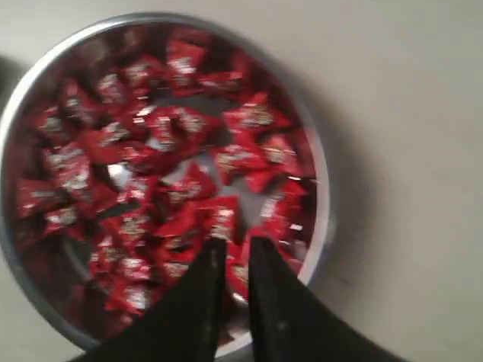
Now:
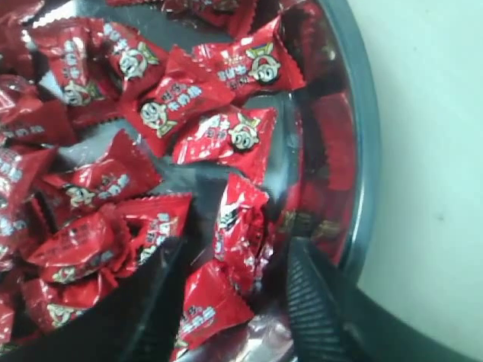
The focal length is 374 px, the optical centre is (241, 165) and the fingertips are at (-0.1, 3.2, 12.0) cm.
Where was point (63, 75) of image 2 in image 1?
[159, 136]
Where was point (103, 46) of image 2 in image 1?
[178, 119]
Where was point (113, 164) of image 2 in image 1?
[191, 180]
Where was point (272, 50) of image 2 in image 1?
[266, 108]
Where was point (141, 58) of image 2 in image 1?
[198, 122]
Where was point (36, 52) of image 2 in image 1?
[144, 128]
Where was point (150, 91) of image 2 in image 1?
[205, 139]
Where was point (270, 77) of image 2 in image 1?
[268, 122]
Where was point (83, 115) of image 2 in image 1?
[172, 157]
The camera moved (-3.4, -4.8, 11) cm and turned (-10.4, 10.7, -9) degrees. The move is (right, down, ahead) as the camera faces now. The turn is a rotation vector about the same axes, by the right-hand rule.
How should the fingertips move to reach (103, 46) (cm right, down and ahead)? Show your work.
In image 1: (178, 119)
Lens distortion: small
With the camera's turn undone = (178, 119) rotated by (10.4, -10.7, 9) degrees = (113, 27)
Shift in y = 27 - 46 = -19 px
Pixels from centre = 27 - 165 = -138 px
Depth = (focal length * move down - pixels from centre * move ahead) / shift = (374 * (-4.8) - (-138) * 11) / (-19) = (-1795.2 - (-1518)) / (-19) = -277.2 / (-19) = 14.6 cm
Right of the camera = (x - centre x) * depth / focal length = (103 - 241) * 14.6 / 374 = -5.4 cm
Down from the camera = (y - centre y) * depth / focal length = (46 - 165) * 14.6 / 374 = -4.6 cm
Offset = (right, down, depth) - fingertips = (-5.4, -4.6, 14.6) - (-0.1, 3.2, 12.0) = (-5.3, -7.8, 2.6) cm
Between the fingers? no
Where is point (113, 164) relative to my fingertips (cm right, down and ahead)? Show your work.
In image 1: (191, 180)
Lens distortion: small
With the camera's turn undone = (191, 180) rotated by (10.4, -10.7, 9) degrees = (120, 97)
Shift in y = 97 - 164 = -67 px
Pixels from centre = 97 - 165 = -68 px
Depth = (focal length * move down - pixels from centre * move ahead) / shift = (374 * (-4.8) - (-68) * 11) / (-67) = (-1795.2 - (-748)) / (-67) = -1047.2 / (-67) = 15.6 cm
Right of the camera = (x - centre x) * depth / focal length = (113 - 241) * 15.6 / 374 = -5.3 cm
Down from the camera = (y - centre y) * depth / focal length = (164 - 165) * 15.6 / 374 = 0.0 cm
Offset = (right, down, depth) - fingertips = (-5.3, 0.0, 15.6) - (-0.1, 3.2, 12.0) = (-5.2, -3.2, 3.6) cm
Between the fingers? no
